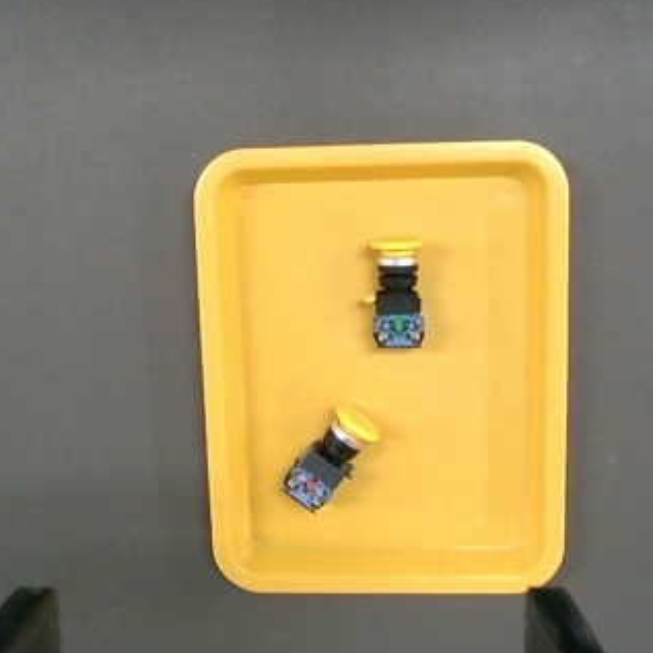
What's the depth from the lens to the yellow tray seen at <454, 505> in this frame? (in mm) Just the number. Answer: 619
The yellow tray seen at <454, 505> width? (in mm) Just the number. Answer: 262
